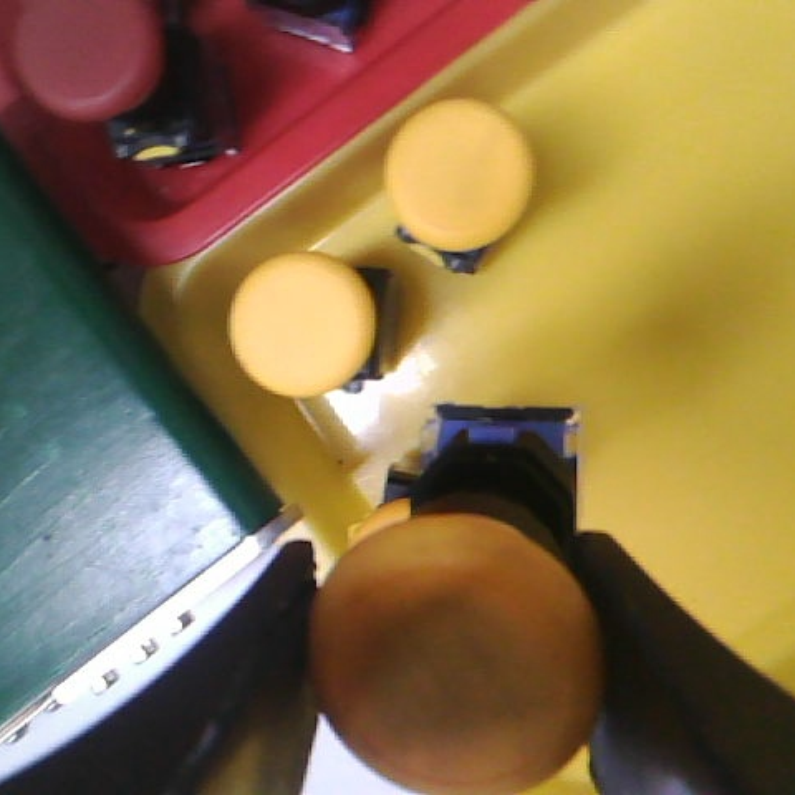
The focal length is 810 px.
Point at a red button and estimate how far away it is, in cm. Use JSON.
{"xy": [85, 52], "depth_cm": 21.4}
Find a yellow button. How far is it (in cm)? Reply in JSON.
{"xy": [456, 650], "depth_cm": 9.0}
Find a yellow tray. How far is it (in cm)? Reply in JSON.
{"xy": [744, 330], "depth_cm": 28.2}
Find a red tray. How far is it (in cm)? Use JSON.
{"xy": [298, 123], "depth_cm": 28.4}
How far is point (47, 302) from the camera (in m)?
0.227
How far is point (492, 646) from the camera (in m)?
0.089
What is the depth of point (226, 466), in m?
0.230
